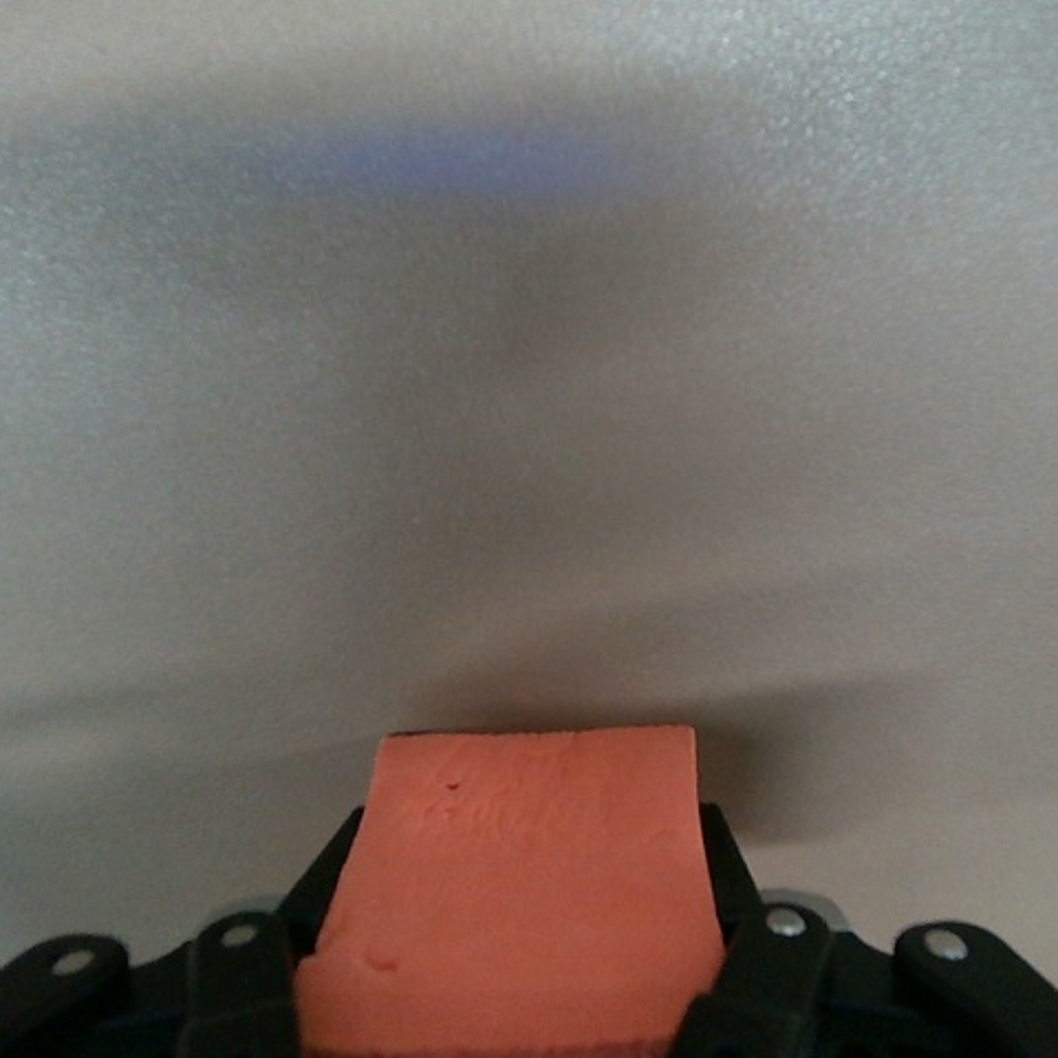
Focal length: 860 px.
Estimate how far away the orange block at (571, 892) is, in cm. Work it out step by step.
Physical span ≈ 5.3 cm
Endpoints: (338, 892), (710, 892)
Span in pixels = 710 − 338 = 372 px
Distance = focal length × physical span / span in pixels = 860 × 5.3 / 372 = 12.3 cm
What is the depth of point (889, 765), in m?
0.154
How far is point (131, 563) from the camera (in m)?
0.141
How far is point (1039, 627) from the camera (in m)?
0.143
